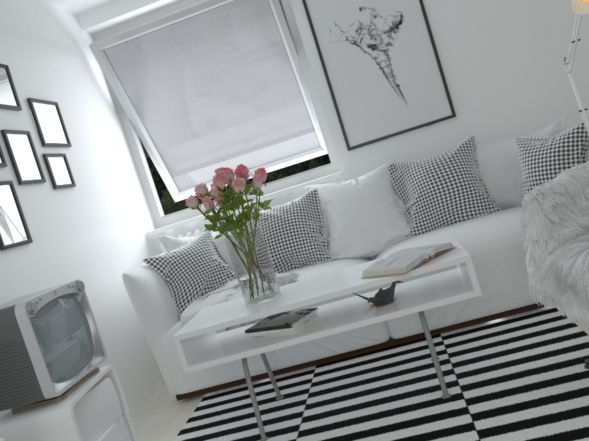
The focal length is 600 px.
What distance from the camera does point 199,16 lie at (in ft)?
12.9

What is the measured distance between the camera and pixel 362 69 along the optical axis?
12.8ft

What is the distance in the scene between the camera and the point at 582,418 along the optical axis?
6.12 feet

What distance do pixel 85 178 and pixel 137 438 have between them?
5.50 ft

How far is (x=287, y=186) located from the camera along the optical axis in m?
4.21

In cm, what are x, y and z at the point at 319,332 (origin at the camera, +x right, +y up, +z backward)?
(10, -44, -233)

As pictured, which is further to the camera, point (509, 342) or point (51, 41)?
point (51, 41)

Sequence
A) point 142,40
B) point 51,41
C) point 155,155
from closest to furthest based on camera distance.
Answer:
point 51,41
point 142,40
point 155,155

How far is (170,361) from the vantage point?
125 inches

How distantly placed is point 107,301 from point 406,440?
6.45 ft

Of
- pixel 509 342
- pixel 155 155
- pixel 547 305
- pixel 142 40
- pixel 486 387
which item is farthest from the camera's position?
pixel 155 155

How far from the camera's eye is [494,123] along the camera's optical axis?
3853 millimetres

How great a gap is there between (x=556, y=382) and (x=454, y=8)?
2537 millimetres

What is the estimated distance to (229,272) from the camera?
11.7ft

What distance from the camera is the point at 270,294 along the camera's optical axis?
2.53 m

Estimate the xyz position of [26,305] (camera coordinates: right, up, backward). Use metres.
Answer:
(-0.91, -0.29, -2.02)

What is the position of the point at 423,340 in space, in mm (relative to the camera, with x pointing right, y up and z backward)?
(649, -602, -3025)

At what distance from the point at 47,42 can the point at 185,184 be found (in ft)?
4.89

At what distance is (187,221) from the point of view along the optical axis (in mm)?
4111

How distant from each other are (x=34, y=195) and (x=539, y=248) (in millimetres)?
2332

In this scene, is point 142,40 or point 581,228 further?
point 142,40

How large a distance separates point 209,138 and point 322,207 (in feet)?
4.11
